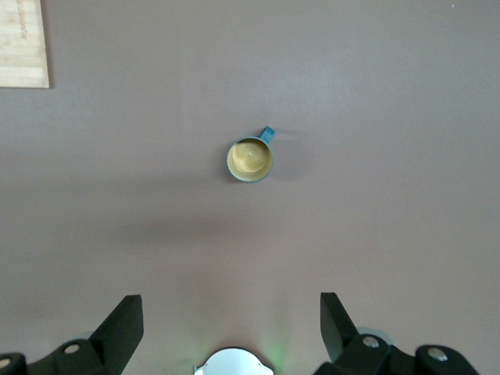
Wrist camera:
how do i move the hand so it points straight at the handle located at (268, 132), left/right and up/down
right by 1.8 inches, then up by 4.7 inches
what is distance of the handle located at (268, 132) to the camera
~22.7 inches
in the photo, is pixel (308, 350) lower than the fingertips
yes
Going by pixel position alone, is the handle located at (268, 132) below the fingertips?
no
